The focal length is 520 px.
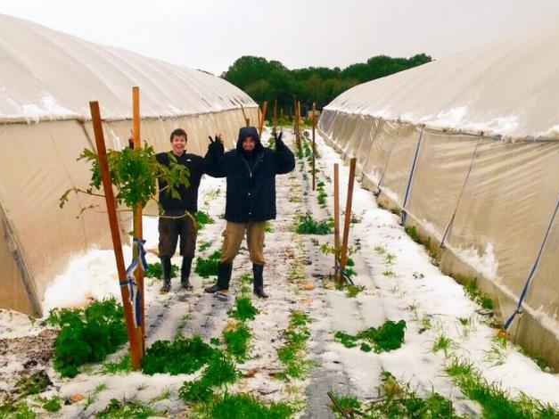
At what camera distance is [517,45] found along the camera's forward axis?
9214 millimetres

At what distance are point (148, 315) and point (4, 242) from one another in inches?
65.7

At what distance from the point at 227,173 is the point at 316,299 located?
185cm

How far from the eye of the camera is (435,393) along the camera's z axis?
4.05 m

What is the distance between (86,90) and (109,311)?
15.6 ft

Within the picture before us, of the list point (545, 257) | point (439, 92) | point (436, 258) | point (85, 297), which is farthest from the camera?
point (439, 92)

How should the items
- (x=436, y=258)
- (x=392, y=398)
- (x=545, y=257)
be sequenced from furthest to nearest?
(x=436, y=258) > (x=545, y=257) > (x=392, y=398)

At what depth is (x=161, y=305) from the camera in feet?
19.4

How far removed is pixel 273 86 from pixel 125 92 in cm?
4352

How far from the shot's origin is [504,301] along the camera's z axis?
17.9 ft

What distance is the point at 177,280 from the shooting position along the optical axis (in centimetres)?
674

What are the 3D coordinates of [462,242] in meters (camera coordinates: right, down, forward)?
(2.47, 0.44, 6.99)

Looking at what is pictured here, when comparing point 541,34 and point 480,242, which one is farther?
point 541,34

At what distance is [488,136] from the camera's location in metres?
6.94

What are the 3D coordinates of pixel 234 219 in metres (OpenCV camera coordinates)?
(-0.52, 0.12, 5.98)

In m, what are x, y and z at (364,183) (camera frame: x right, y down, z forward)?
(2.29, -0.71, 14.00)

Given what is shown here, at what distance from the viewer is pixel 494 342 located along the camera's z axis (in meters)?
5.00

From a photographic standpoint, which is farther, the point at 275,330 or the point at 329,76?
the point at 329,76

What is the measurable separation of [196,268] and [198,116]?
992cm

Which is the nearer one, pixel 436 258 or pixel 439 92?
pixel 436 258

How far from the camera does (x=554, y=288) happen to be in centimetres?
469

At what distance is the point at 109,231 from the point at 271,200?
109 inches

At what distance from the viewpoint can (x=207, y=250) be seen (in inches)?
323
